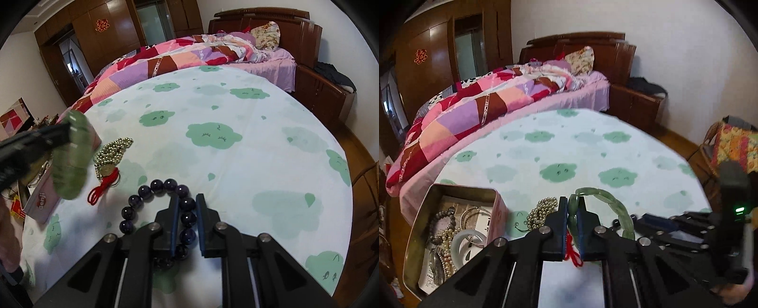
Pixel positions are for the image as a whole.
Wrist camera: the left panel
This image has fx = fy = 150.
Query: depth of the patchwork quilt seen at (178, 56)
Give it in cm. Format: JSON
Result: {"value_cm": 75.8}
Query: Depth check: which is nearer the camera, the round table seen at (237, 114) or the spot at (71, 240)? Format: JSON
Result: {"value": "spot at (71, 240)"}
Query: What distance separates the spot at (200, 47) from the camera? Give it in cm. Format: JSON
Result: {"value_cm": 82.4}
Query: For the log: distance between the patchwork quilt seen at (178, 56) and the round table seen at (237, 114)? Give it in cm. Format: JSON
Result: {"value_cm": 84.1}
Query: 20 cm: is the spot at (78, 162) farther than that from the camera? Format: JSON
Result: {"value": false}
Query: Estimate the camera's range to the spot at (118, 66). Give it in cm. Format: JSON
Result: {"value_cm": 83.0}
